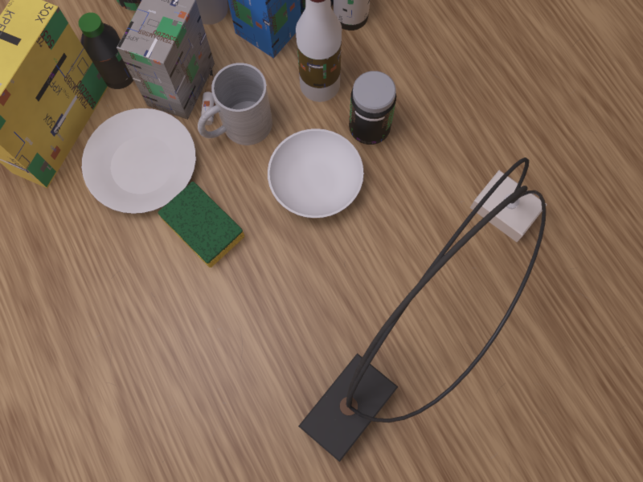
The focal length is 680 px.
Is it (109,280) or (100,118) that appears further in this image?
(100,118)

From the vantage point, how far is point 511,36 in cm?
103.2

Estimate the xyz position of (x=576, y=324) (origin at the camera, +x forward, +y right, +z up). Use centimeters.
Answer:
(90.2, 34.1, -11.2)

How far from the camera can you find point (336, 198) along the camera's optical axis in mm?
951

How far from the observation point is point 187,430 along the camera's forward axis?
867mm

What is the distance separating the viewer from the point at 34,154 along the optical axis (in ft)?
2.963

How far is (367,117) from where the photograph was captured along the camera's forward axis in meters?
0.897

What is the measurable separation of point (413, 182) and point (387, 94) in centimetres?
14.4

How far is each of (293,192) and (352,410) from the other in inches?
12.46

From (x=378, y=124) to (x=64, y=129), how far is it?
1.437 feet

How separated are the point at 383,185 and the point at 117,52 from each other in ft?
1.366

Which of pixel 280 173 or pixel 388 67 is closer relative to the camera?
pixel 280 173

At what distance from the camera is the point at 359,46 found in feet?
3.375

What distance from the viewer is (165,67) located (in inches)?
33.86

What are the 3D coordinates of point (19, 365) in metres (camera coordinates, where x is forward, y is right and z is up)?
(0.894, -0.399, -0.164)

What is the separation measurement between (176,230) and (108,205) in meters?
0.107

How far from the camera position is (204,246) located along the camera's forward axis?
908 millimetres

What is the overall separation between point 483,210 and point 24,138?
0.613 metres

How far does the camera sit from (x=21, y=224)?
951 millimetres

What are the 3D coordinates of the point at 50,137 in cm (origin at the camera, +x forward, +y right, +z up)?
(92.1, -37.0, 14.1)
